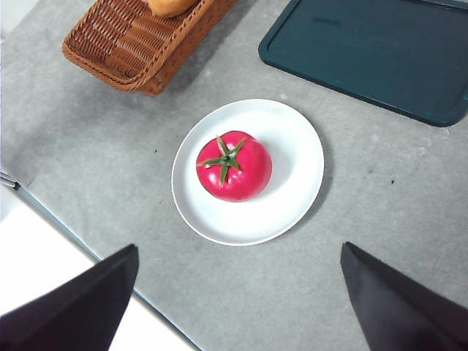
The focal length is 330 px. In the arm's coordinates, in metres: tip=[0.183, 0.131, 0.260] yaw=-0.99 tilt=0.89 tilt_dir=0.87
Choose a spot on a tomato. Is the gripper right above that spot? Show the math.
Tomato: pixel (235, 162)
Spot straight below the gripper: (319, 308)
Error right in the image ≈ -0.064 m
Error up in the image ≈ 0.136 m
Image right, in the arm's axes = (cos(yaw), sin(yaw)) = (cos(-0.99), sin(-0.99)) = (0.549, -0.836)
Image up, in the arm's axes = (-sin(yaw), cos(yaw)) = (0.836, 0.549)
Move = error right × image right + error up × image up = -0.064 × (0.549, -0.836) + 0.136 × (0.836, 0.549) = (0.079, 0.128) m
Target = tip + move = (0.183, 0.131) + (0.079, 0.128) = (0.262, 0.259) m
Distance to move = √(0.079² + 0.128²) = 0.150 m
Lined up (within 0.02 m)? 0.150 ≥ 0.02, so no
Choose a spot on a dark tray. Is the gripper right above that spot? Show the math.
Dark tray: pixel (392, 54)
Spot straight below the gripper: (319, 308)
Error right in the image ≈ 0.118 m
Error up in the image ≈ 0.283 m
Image right, in the arm's axes = (cos(yaw), sin(yaw)) = (cos(-0.99), sin(-0.99)) = (0.549, -0.836)
Image up, in the arm's axes = (-sin(yaw), cos(yaw)) = (0.836, 0.549)
Move = error right × image right + error up × image up = 0.118 × (0.549, -0.836) + 0.283 × (0.836, 0.549) = (0.301, 0.057) m
Target = tip + move = (0.183, 0.131) + (0.301, 0.057) = (0.484, 0.188) m
Distance to move = √(0.301² + 0.057²) = 0.306 m
Lined up (within 0.02 m)? 0.306 ≥ 0.02, so no
